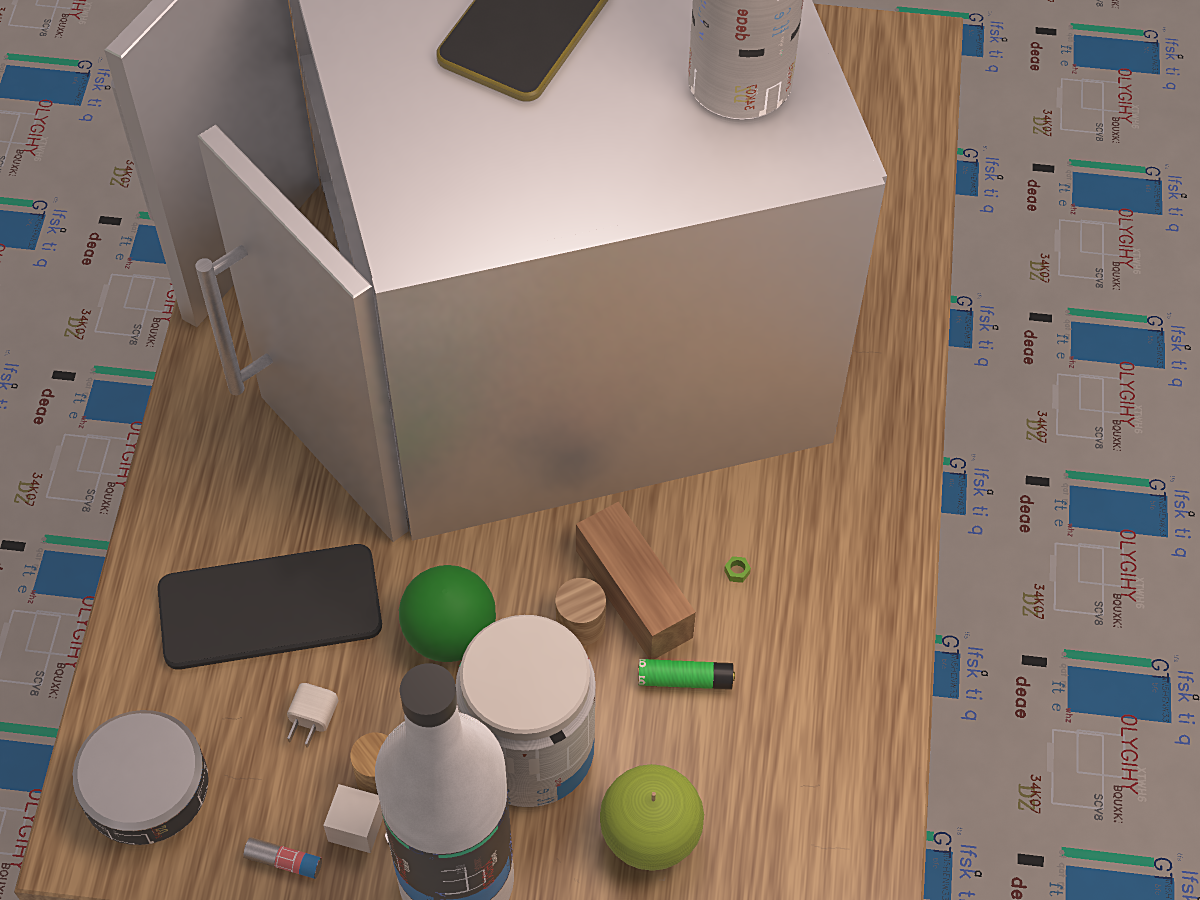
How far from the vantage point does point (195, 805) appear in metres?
1.394

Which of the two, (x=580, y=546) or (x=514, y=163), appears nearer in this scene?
(x=514, y=163)

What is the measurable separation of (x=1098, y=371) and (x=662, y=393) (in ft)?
4.178

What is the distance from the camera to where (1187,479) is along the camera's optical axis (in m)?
2.496

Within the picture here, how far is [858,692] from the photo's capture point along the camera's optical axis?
145.7 cm

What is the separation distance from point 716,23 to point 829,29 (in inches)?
21.29

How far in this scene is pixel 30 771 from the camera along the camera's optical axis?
2298mm

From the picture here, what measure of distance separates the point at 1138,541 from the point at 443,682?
150.2cm

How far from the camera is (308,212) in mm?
1663

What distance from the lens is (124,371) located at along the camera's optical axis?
2.562 m

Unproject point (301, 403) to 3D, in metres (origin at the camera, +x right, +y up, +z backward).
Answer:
(-0.211, 0.033, -1.488)

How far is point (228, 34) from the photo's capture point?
144.2 cm

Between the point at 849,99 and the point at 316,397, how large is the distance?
41.5 centimetres

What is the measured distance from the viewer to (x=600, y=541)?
1.469 metres

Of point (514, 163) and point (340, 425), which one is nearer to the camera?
point (514, 163)

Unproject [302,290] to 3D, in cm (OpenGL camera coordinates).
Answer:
(-18.7, 10.0, -132.2)

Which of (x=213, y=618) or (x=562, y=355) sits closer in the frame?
(x=562, y=355)

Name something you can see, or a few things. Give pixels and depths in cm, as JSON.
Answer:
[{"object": "phone", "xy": [268, 606], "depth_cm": 147.8}, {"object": "jar", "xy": [532, 704], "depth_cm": 131.6}]
